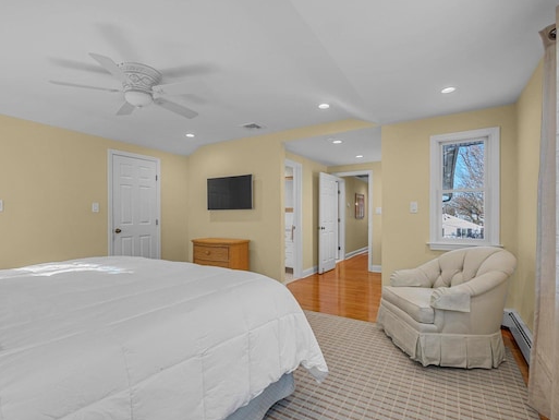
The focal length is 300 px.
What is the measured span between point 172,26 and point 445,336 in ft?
9.59

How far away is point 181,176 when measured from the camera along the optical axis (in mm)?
5375

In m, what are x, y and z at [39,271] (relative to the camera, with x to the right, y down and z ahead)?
(-1.68, 0.43, 2.04)

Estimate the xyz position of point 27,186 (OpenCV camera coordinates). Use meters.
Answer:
(-2.96, -0.28, 3.44)

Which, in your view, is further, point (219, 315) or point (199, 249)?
point (199, 249)

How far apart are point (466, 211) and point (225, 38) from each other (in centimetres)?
314

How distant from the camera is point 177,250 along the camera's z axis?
5260 mm

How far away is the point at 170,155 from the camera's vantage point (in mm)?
5178

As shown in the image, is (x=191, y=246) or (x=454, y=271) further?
(x=191, y=246)

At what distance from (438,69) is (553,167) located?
113 centimetres

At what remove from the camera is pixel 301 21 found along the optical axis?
1.85 m

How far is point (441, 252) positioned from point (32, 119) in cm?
501

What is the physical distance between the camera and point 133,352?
3.20ft

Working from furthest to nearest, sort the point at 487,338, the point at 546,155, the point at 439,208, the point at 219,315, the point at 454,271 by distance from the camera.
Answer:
the point at 439,208, the point at 454,271, the point at 487,338, the point at 546,155, the point at 219,315

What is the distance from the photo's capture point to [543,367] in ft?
5.65

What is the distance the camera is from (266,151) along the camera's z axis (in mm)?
4523

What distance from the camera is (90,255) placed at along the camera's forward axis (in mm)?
4015

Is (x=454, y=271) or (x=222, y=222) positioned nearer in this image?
(x=454, y=271)

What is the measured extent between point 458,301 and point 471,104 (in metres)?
2.07

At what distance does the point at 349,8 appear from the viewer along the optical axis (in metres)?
1.66

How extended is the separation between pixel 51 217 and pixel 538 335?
4.80 meters

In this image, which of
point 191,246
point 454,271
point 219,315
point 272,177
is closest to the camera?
point 219,315

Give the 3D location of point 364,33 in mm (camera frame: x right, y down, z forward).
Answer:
(534, -1113, 1880)
